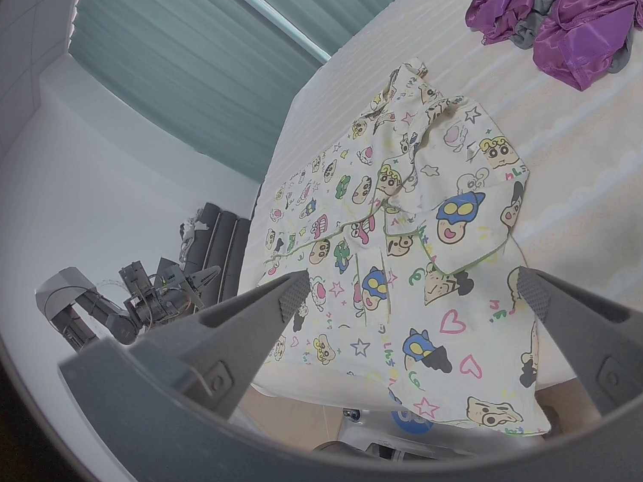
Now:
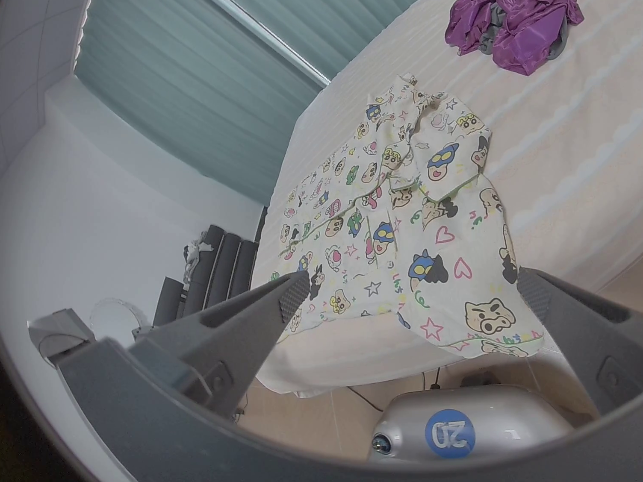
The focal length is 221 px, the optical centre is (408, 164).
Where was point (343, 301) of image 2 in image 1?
[328, 349]
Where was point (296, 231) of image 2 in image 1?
[280, 242]
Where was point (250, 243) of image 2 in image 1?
[246, 221]
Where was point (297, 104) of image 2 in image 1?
[296, 80]
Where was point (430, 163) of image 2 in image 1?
[441, 214]
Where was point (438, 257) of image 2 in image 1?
[441, 348]
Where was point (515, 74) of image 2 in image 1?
[563, 86]
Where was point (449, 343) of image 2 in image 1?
[444, 421]
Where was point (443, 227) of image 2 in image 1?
[452, 311]
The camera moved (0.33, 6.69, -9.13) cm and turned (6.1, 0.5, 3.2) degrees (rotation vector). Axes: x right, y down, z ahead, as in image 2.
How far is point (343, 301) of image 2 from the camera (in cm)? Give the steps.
Match in image 1: (328, 349)
Lens distortion: too large to triangulate
Depth by eye ≈ 29.2 cm
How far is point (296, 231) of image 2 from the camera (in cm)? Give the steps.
Match in image 1: (280, 242)
Lens distortion: too large to triangulate
Depth by eye ≈ 50.5 cm
